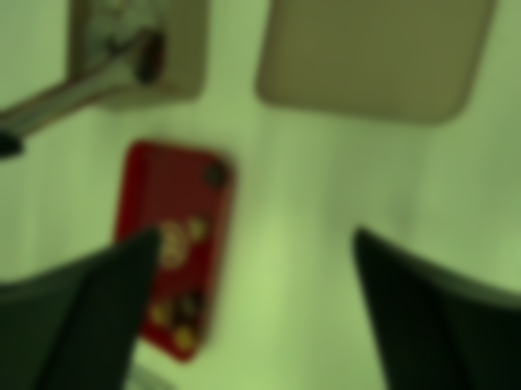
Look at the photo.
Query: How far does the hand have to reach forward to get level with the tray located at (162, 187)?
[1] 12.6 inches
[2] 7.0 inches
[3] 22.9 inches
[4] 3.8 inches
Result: [2] 7.0 inches
